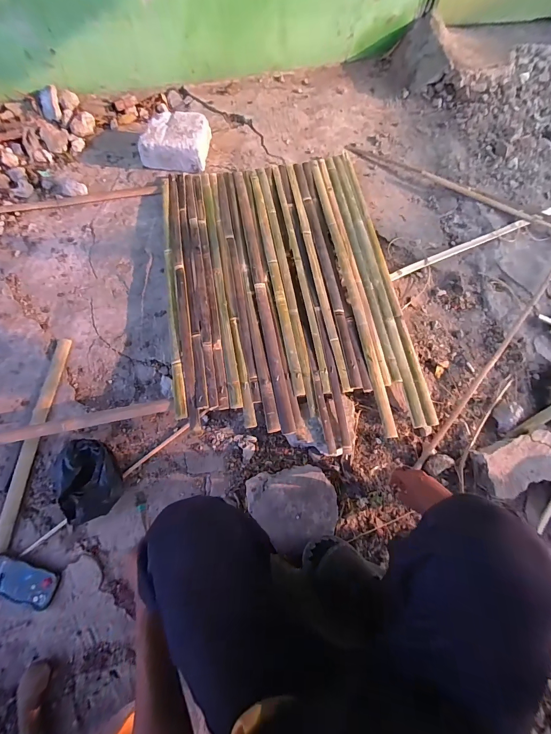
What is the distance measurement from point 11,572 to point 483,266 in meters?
1.65

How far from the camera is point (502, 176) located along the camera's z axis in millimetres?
1217

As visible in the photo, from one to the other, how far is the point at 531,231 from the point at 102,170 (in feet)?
5.36

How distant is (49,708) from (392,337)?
3.953 ft

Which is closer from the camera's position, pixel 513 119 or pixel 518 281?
pixel 518 281

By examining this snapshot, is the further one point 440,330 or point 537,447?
point 440,330

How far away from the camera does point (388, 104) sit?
4.469ft

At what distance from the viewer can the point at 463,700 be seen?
0.33m

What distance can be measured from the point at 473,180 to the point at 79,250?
1476 millimetres

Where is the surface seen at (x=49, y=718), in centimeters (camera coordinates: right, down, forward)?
(-48.7, 76.0, 68.0)

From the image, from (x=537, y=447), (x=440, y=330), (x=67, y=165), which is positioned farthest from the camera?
(x=67, y=165)

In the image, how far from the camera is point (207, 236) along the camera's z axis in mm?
1042

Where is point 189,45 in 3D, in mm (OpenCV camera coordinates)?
(-344, -1284, 1255)

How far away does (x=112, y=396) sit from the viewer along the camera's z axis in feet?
3.00

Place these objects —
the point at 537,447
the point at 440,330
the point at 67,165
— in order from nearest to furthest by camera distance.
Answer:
the point at 537,447 < the point at 440,330 < the point at 67,165

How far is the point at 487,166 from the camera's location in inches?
48.41

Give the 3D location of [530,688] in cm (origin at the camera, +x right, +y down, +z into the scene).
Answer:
(26.1, 33.0, 32.2)

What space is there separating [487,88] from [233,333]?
4.857ft

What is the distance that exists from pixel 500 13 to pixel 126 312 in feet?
7.09

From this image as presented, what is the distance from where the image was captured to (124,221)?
3.719 ft

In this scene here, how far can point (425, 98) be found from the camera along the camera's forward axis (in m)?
1.33

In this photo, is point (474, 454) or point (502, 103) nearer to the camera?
point (474, 454)

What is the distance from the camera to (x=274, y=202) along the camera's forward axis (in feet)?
3.66
